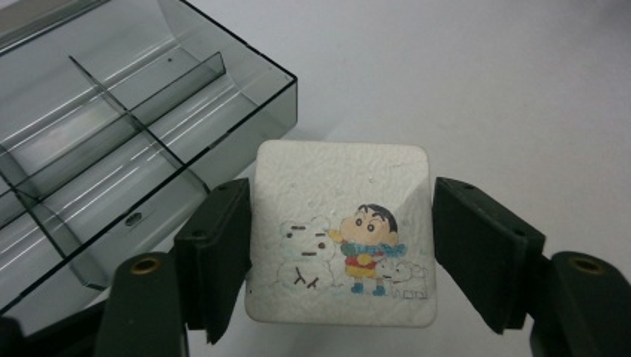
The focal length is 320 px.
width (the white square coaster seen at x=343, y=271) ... 5.0 centimeters
